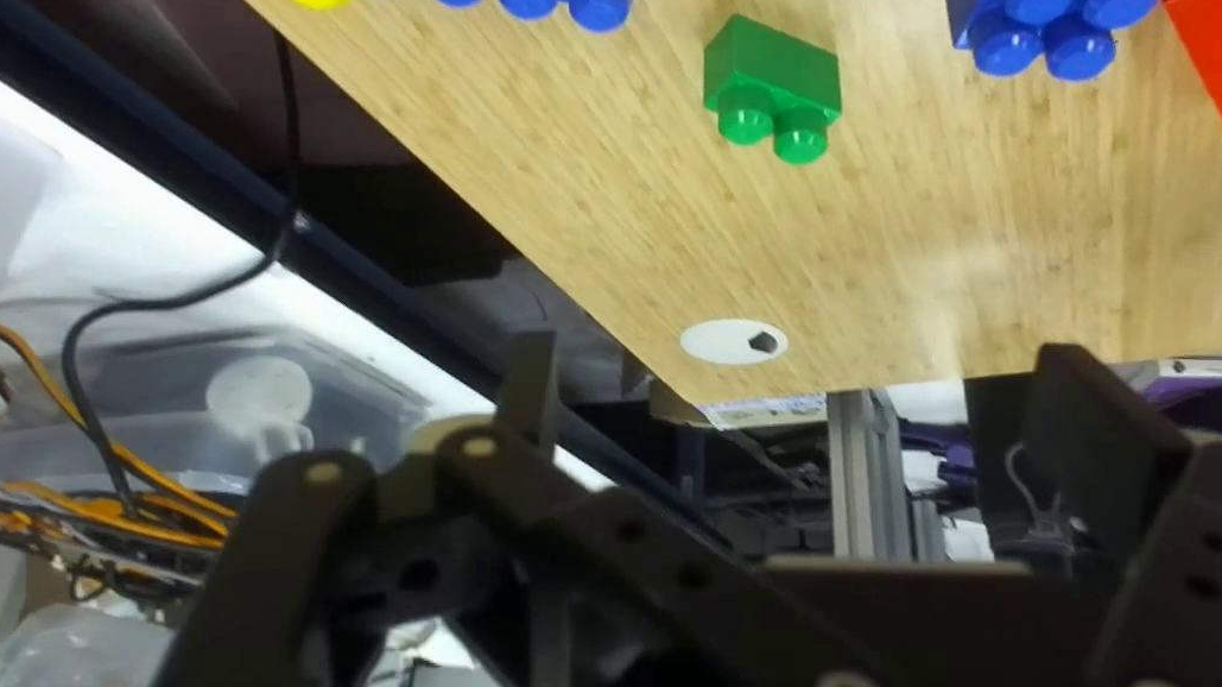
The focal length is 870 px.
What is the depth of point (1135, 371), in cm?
80.2
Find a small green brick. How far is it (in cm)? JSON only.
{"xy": [771, 76], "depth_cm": 42.3}
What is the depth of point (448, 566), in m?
0.113
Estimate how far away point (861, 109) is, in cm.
48.9
